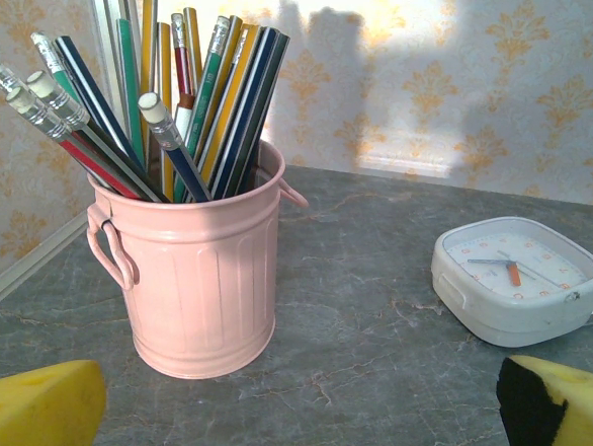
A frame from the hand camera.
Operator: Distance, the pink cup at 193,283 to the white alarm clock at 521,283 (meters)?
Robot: 0.201 m
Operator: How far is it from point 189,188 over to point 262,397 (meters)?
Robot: Roughly 0.127 m in a straight line.
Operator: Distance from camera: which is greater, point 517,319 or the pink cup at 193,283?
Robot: Point 517,319 is further away.
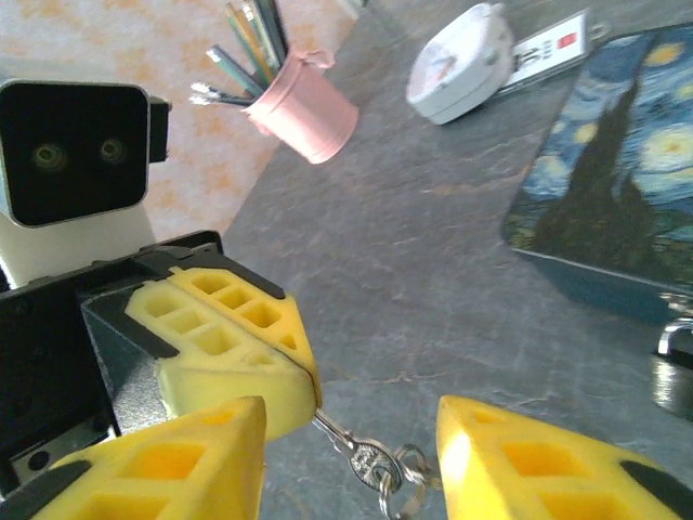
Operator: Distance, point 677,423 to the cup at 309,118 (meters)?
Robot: 0.431 m
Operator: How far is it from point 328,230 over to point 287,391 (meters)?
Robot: Roughly 0.361 m in a straight line.
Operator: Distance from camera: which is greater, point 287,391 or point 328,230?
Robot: Point 328,230 is further away.
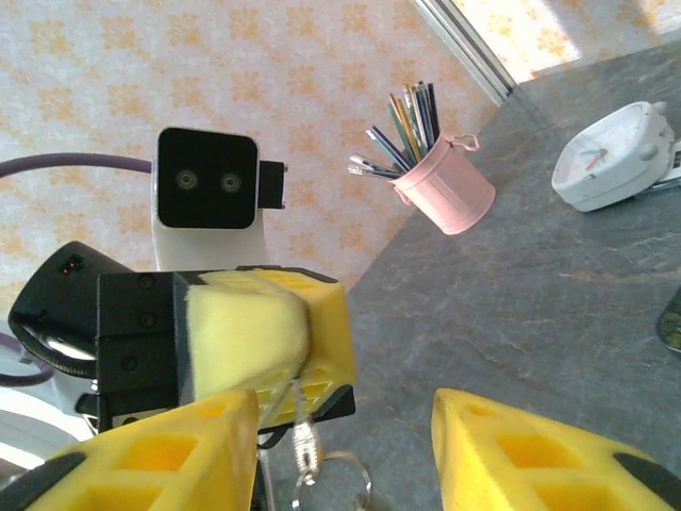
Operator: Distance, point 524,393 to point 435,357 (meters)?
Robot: 0.118 m
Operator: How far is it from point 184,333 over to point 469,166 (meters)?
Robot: Roughly 0.483 m in a straight line.
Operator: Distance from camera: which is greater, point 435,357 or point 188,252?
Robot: Point 435,357 is further away.
